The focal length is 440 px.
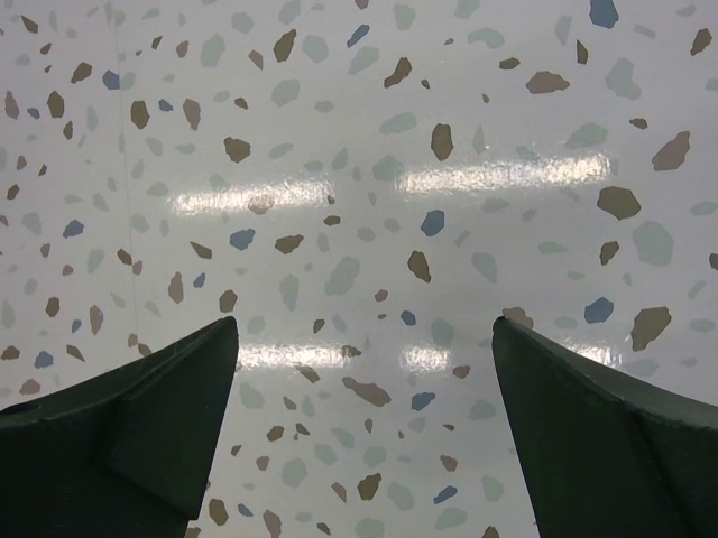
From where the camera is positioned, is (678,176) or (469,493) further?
(469,493)

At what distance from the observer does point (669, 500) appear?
0.063 metres

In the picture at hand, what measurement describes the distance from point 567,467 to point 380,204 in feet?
0.614

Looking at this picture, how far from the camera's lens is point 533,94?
0.234 m

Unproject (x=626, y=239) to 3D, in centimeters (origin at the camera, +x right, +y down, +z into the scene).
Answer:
(13.5, -1.9, 22.8)

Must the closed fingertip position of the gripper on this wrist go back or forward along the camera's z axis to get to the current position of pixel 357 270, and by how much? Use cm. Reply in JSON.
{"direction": "forward", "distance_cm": 11.5}

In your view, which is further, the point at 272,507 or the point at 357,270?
the point at 272,507

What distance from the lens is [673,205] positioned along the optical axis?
0.222 metres

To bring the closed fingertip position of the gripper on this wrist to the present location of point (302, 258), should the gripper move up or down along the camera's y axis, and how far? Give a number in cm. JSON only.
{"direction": "up", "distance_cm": 2.9}

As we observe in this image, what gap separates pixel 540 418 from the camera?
4.27 inches

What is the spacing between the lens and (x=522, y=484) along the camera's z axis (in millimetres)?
248

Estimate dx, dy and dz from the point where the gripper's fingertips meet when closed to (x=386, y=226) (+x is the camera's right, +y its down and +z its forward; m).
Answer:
(0.012, -0.046, 0.109)

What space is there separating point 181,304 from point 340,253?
117 millimetres

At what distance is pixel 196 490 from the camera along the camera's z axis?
11.4 cm

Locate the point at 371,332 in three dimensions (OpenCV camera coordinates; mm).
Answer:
(2, 34, 264)

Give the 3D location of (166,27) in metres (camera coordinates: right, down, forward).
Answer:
(-0.132, -0.163, 0.285)

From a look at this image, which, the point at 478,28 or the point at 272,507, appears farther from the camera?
the point at 272,507

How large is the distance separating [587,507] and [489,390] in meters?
0.167

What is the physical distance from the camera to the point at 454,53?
0.797ft

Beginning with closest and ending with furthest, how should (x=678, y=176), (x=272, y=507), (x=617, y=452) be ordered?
(x=617, y=452) → (x=678, y=176) → (x=272, y=507)

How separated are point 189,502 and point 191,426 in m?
0.019

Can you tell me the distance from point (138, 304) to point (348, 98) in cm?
19.8

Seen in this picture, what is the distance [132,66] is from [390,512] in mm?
334

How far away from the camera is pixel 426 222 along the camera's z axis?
0.252m

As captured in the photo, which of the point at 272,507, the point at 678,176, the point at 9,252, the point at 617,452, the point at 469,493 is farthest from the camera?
the point at 9,252

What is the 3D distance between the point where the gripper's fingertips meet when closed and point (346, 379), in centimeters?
12.9

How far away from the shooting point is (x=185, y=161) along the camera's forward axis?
0.943 feet
